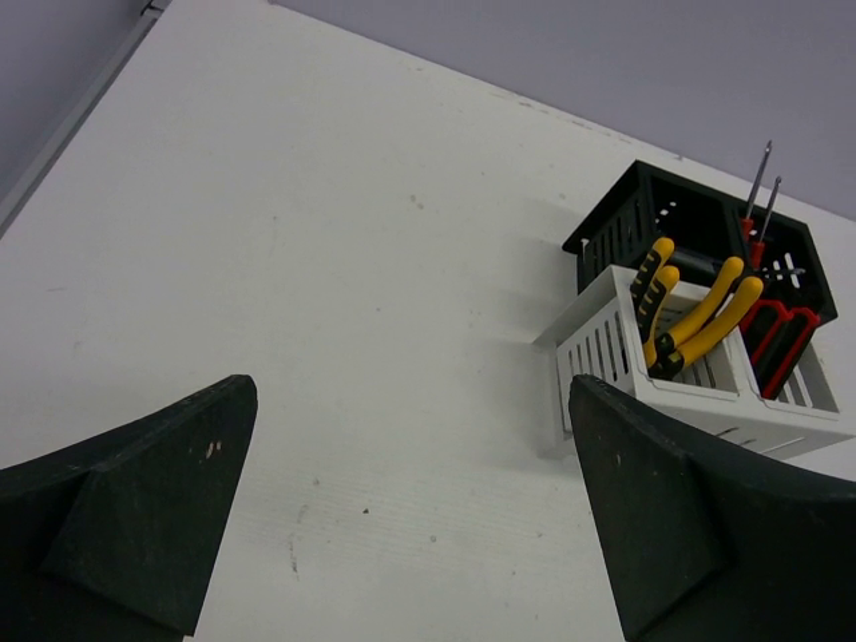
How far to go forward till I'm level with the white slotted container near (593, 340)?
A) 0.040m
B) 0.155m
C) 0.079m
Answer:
B) 0.155m
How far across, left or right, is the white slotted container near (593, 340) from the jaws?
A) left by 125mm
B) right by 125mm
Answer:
B) right by 125mm
